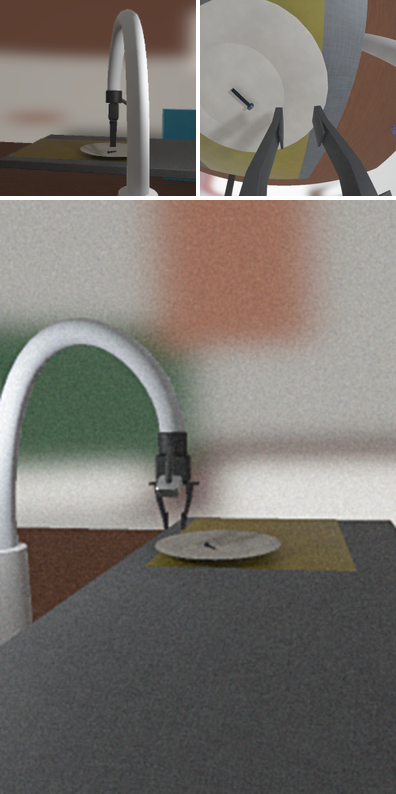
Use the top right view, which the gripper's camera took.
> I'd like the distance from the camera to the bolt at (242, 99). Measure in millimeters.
147 mm
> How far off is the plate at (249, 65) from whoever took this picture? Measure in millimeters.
130 mm
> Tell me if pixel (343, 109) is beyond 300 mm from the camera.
no
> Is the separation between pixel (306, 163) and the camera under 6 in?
no
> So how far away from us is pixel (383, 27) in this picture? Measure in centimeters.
87.0 cm
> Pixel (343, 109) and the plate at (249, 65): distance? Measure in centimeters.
16.4 cm
